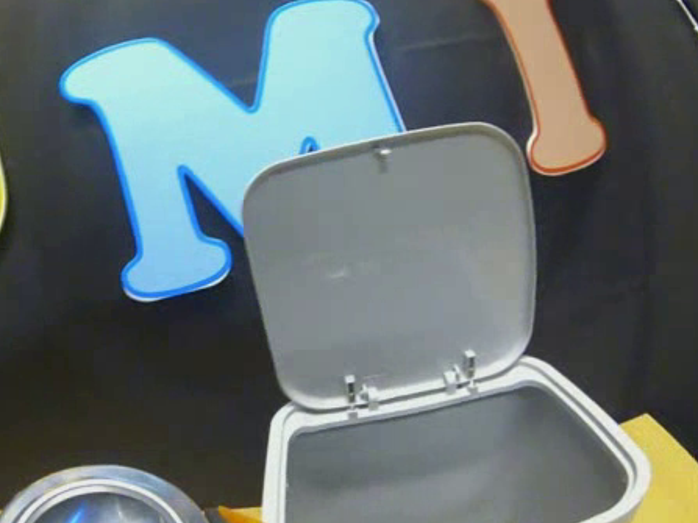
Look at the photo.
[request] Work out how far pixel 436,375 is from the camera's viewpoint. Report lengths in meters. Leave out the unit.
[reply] 0.356
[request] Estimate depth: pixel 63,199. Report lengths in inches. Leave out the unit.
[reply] 18.1
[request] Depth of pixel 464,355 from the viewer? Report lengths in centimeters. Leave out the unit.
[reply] 35.3
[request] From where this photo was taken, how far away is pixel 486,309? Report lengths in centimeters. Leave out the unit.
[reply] 34.4
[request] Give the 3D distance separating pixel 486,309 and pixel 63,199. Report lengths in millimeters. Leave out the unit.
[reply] 429
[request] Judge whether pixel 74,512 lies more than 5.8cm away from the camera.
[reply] yes
